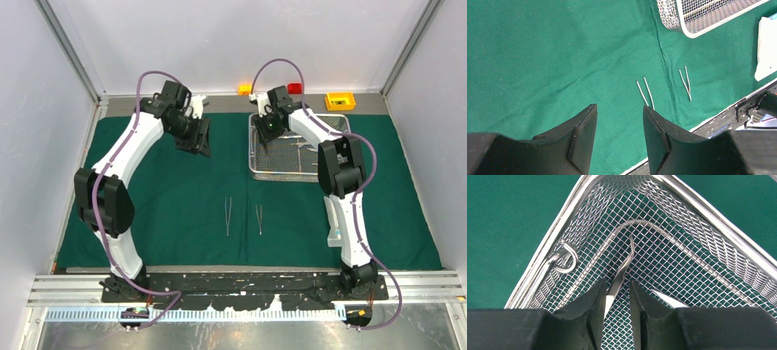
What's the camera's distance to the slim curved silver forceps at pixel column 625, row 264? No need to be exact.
15 cm, roughly.
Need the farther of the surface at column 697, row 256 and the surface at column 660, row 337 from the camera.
Looks like the surface at column 697, row 256.
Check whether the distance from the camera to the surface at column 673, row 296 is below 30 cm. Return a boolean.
True
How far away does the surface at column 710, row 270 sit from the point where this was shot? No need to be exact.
14 cm, roughly.
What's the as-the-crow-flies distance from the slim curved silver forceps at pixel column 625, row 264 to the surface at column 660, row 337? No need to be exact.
Around 10 cm.
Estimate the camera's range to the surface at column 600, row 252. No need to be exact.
15 cm, roughly.
